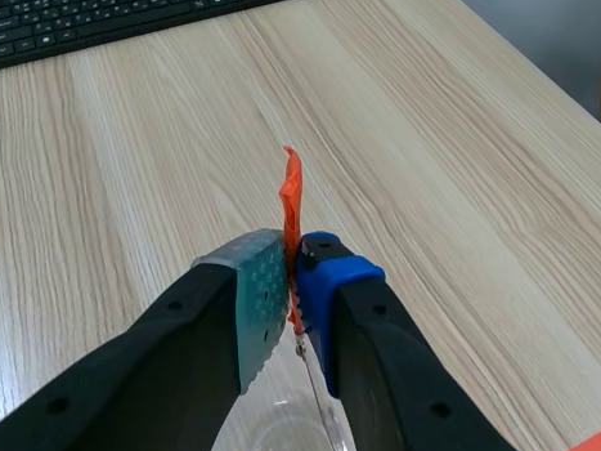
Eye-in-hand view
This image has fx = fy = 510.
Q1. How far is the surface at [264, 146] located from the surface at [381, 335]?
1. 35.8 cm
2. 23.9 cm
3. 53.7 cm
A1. 1

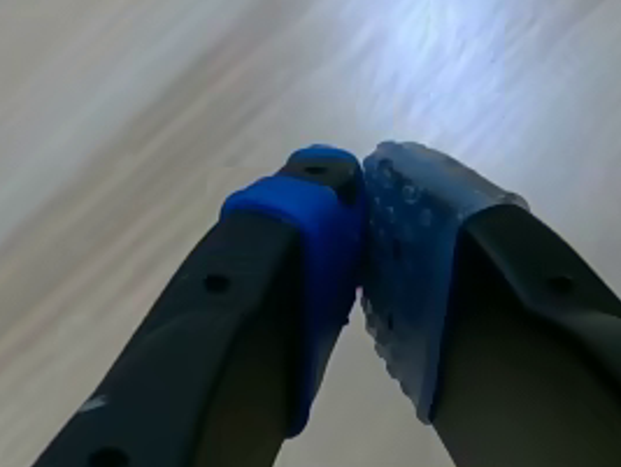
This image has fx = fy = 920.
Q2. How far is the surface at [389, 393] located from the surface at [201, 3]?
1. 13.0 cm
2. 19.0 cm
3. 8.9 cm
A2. 1

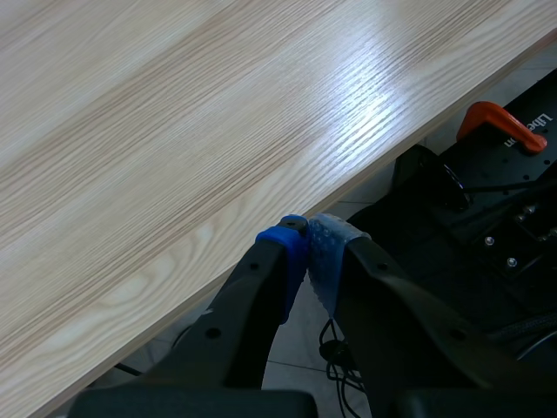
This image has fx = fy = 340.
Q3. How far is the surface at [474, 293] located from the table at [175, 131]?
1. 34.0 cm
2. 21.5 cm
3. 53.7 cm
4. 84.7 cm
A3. 1

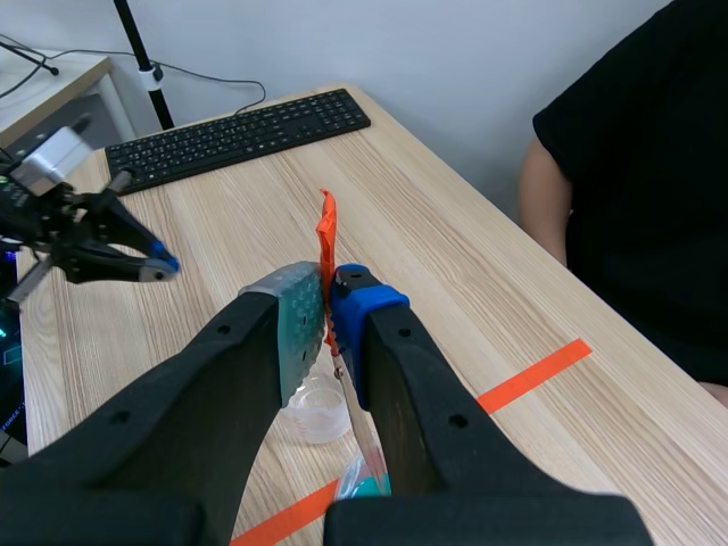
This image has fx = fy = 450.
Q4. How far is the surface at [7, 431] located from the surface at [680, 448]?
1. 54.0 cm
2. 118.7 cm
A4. 2

